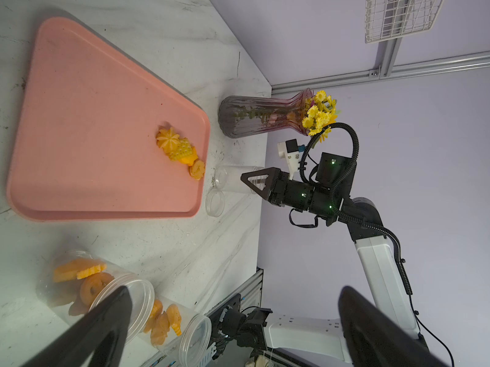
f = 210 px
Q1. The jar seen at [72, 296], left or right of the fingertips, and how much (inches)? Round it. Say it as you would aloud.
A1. seven inches left

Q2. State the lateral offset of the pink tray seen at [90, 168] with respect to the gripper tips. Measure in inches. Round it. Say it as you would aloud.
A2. eight inches left

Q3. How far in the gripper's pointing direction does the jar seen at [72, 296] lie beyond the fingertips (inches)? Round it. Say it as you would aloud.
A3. three inches

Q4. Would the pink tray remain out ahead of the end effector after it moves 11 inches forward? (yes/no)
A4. no

